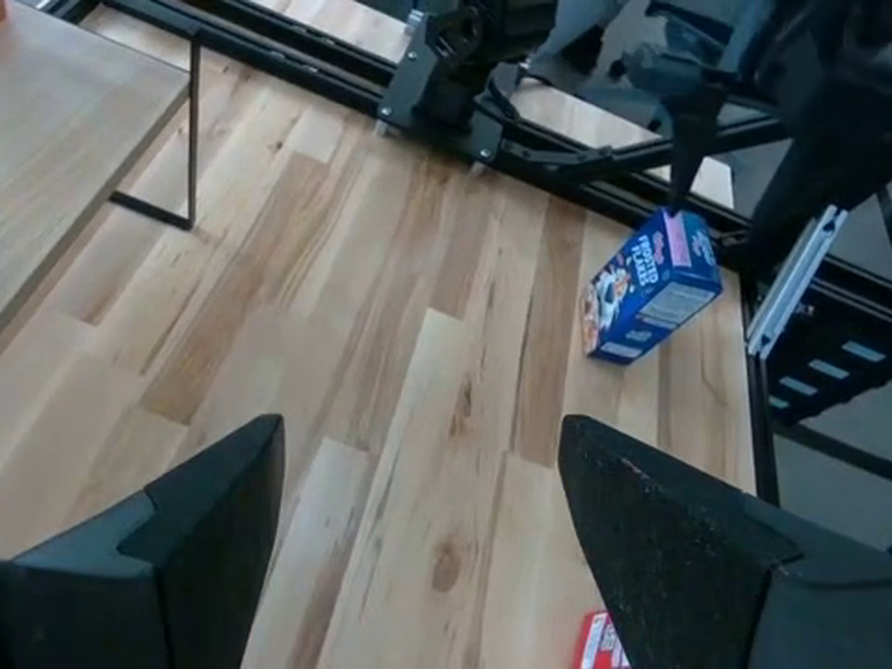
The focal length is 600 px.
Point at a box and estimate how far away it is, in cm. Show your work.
Location: (658, 281)
Endpoints: (587, 353), (707, 233)
Size in pixels = √((707 - 587)² + (353 - 233)²) = 170 px
Physical size ≈ 13.6 cm
Distance from the camera = focal length · physical size / size in pixels = 600 · 13.6 / 170 = 48.0 cm
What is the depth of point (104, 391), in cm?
40.8
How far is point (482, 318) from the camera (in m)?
0.53
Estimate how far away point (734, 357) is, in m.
0.59
